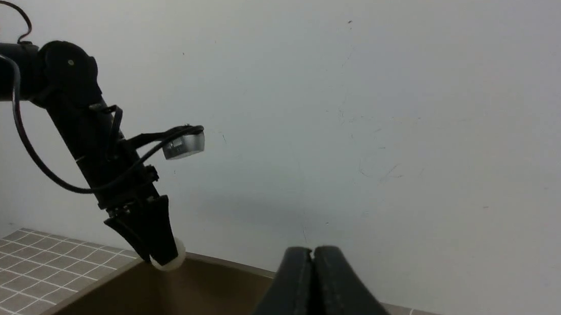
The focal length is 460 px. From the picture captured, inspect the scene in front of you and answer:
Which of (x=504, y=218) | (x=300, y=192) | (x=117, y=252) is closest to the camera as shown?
(x=504, y=218)

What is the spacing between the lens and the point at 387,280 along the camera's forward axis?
0.651 meters

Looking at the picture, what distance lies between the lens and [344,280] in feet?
0.313

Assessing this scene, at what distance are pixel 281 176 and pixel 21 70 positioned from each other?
0.355m

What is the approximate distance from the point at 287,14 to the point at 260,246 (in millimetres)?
357

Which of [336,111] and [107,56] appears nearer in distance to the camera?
[336,111]

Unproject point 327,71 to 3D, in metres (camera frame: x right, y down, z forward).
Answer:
(0.061, -0.113, 0.601)

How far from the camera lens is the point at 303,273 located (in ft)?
0.323

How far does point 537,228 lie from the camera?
1.772 ft

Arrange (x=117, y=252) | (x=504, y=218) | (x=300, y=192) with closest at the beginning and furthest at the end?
(x=504, y=218) → (x=300, y=192) → (x=117, y=252)

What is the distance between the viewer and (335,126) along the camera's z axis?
61.8 cm

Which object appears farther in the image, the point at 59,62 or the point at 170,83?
the point at 170,83

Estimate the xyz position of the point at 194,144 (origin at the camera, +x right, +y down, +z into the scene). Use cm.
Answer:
(-10.3, -1.5, 55.5)

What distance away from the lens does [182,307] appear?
649 mm

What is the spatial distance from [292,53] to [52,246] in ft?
2.155

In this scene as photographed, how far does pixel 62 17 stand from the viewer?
78.6 cm

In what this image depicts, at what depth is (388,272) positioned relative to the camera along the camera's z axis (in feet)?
2.120

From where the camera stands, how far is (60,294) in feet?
2.477

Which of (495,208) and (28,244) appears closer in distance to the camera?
(495,208)

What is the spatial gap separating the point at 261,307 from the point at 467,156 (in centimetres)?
52.1

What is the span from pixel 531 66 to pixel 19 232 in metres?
1.028

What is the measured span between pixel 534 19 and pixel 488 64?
0.063 meters

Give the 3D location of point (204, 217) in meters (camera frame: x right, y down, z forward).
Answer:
(-0.126, 0.100, 0.772)
